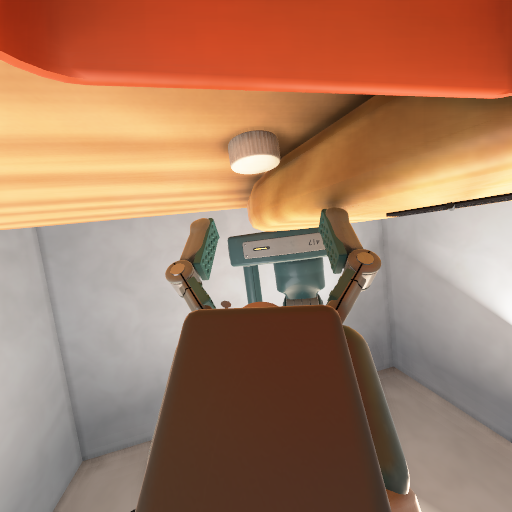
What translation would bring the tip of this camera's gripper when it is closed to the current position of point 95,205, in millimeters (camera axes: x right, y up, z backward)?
(-173, 36, -94)

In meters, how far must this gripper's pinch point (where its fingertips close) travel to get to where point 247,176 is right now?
0.08

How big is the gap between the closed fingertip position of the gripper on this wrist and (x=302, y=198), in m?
0.03

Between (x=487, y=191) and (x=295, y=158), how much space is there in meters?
0.12

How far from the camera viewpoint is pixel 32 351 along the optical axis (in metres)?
1.65

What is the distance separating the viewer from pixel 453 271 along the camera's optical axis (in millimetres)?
1941

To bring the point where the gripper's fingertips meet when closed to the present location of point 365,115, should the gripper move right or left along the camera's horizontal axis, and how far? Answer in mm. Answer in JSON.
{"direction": "right", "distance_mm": 40}

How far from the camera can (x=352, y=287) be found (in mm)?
79

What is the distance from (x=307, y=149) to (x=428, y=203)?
12.0 centimetres

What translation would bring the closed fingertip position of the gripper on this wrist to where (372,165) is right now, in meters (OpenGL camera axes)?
(0.043, 0.022, 0.032)

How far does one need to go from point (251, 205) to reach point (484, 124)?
0.16m

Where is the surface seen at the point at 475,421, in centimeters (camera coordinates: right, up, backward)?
(205.0, -154.6, -191.5)

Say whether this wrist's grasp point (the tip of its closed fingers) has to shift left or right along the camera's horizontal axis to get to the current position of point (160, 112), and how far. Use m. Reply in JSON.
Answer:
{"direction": "left", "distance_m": 0.046}

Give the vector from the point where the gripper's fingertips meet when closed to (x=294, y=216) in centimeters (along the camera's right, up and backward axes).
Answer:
(2.1, 1.2, -2.8)

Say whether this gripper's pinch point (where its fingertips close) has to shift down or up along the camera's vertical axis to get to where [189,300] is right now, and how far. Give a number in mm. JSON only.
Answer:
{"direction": "down", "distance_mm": 35}

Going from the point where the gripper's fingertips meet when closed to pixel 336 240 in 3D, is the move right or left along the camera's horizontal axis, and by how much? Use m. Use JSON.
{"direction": "right", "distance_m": 0.031}

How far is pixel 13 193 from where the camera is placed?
0.499ft

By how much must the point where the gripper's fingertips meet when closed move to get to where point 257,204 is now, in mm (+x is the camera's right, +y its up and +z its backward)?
(-5, 29, -63)

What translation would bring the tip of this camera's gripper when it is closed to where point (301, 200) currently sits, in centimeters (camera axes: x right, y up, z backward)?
(2.2, 1.8, -0.8)

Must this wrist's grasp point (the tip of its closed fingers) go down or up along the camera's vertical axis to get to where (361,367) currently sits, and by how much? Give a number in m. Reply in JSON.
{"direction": "down", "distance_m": 0.044}
